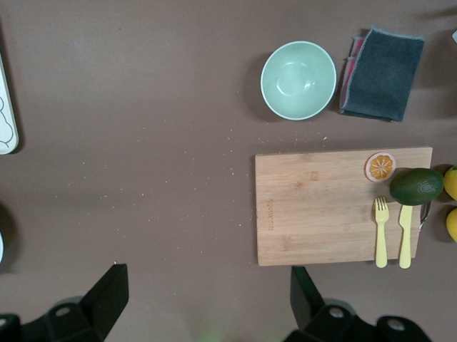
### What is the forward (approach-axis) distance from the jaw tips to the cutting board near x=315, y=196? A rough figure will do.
0.36 m

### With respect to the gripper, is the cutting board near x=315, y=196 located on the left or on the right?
right

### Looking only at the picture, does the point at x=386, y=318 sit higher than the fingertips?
no

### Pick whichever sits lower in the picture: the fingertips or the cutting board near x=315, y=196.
the fingertips

